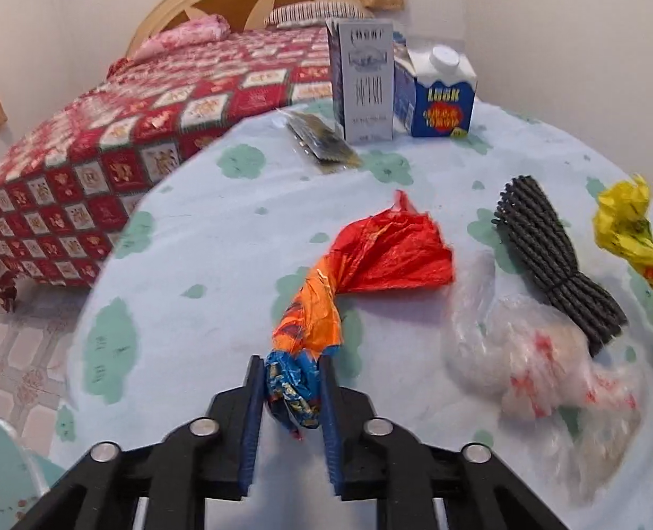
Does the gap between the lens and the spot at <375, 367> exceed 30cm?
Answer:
no
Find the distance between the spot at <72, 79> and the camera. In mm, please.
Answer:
1811mm
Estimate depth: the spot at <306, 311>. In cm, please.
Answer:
14.2cm
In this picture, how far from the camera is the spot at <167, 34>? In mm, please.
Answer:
1565mm
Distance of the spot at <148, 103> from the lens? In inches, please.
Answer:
22.4in
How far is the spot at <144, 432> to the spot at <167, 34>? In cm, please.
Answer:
235.4cm
